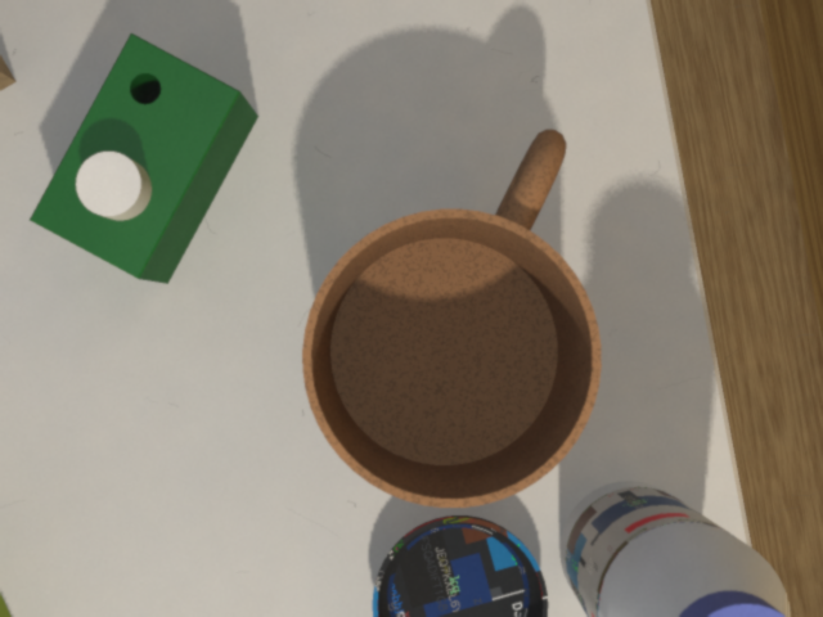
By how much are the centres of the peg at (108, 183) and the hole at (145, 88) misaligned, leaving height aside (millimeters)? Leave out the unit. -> 31
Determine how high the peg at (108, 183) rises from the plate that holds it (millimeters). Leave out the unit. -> 14
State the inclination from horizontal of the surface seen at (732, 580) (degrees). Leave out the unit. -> 69
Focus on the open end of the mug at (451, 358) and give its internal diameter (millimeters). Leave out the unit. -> 76
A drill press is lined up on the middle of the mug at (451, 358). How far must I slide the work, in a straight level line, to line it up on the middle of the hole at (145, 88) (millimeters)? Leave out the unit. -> 122
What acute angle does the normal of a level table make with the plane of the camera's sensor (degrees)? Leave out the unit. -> 89
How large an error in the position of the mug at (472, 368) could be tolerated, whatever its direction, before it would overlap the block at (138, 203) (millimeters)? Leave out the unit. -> 53
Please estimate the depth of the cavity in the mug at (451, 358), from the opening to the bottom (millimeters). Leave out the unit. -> 74
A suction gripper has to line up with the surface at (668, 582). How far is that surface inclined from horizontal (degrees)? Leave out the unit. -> 69
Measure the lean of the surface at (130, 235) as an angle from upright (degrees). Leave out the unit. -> 90
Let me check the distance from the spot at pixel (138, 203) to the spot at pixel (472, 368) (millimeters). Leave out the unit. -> 122
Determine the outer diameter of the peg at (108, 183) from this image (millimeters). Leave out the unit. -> 19
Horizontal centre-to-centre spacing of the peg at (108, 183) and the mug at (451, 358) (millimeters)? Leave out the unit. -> 111
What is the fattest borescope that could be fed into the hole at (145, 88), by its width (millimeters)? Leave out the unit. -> 10
